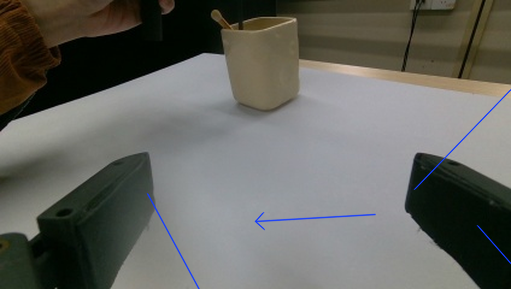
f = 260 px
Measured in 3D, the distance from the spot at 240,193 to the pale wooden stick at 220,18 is 234 mm.
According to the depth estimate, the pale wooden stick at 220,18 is 341 mm from the camera.
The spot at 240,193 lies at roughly 242 mm from the camera.
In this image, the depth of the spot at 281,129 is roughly 326 mm.
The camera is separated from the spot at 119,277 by 186 mm.
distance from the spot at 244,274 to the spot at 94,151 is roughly 274 mm
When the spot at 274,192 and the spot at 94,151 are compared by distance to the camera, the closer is the spot at 274,192.
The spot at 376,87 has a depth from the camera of 389 mm.
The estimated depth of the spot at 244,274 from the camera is 177 mm.
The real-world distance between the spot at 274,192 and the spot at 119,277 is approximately 136 mm.
